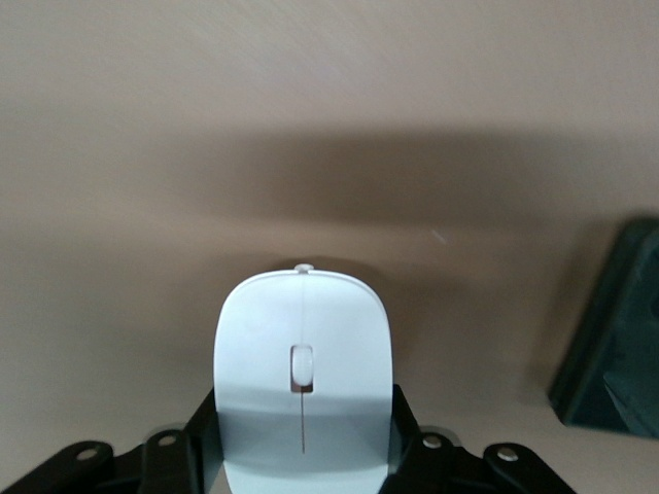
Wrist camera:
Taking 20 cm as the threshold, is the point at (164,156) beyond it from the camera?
No
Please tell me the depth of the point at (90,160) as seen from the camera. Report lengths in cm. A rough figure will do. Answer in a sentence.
Measured from the camera, the point at (90,160) is 14 cm away.
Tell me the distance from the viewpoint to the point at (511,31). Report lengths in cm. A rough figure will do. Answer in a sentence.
Along the camera's viewing axis, the point at (511,31) is 11 cm out.
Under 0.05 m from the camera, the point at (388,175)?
No
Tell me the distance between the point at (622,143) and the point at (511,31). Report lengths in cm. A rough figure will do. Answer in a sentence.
In the real scene, the point at (622,143) and the point at (511,31) are separated by 5 cm, point to point.
